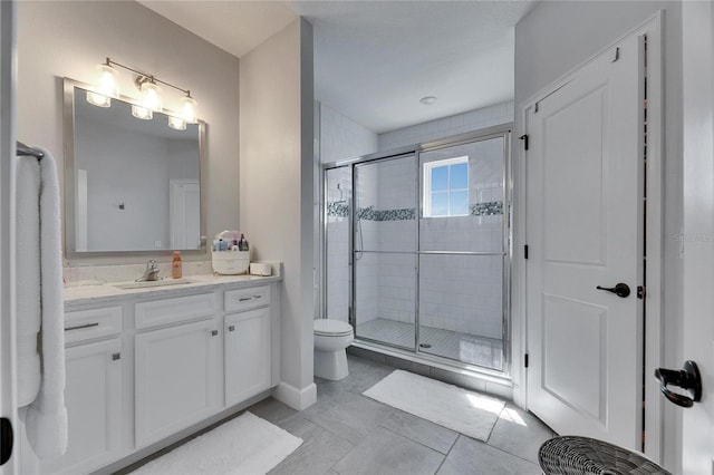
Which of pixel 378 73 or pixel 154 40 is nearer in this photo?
pixel 154 40

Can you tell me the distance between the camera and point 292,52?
2.15 m

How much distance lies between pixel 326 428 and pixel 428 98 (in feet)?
10.5

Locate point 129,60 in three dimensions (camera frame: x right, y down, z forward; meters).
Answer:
(-1.46, -1.14, 1.95)

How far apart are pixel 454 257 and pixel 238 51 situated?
295cm

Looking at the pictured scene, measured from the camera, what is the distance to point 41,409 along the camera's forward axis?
0.53m

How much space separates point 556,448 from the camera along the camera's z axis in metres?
0.97

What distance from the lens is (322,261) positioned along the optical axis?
3375 millimetres

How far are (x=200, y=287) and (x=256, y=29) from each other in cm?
188

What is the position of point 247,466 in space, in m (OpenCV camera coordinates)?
(-0.55, 1.16, 1.53)

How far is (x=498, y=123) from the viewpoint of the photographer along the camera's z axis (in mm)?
3402

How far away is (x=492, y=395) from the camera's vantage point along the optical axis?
2.27 metres

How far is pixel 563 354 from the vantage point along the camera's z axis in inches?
69.0

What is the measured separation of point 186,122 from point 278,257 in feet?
3.92

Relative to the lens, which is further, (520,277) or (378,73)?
(378,73)

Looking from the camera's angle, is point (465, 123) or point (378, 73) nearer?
point (378, 73)

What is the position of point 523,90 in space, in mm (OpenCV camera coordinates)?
(1151, -1012, 2094)

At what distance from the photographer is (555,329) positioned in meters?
1.82

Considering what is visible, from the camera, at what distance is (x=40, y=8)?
1.62 m

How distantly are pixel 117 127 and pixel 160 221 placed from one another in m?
0.63

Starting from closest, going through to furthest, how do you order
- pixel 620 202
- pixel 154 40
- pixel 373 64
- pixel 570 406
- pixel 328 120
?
pixel 620 202
pixel 570 406
pixel 154 40
pixel 373 64
pixel 328 120

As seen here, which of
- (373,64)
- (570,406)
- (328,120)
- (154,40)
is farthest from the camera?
(328,120)

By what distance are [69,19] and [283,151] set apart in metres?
1.34
